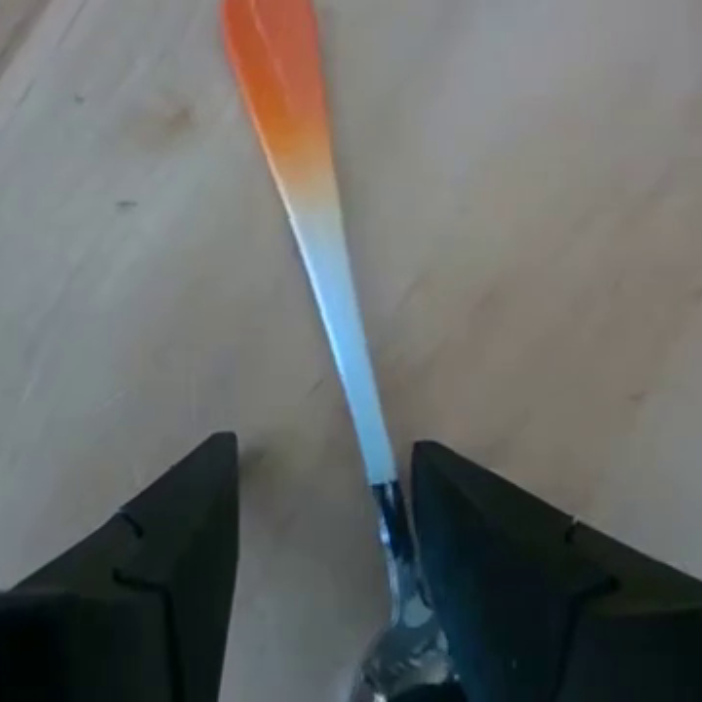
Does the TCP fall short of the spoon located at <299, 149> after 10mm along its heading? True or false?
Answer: True
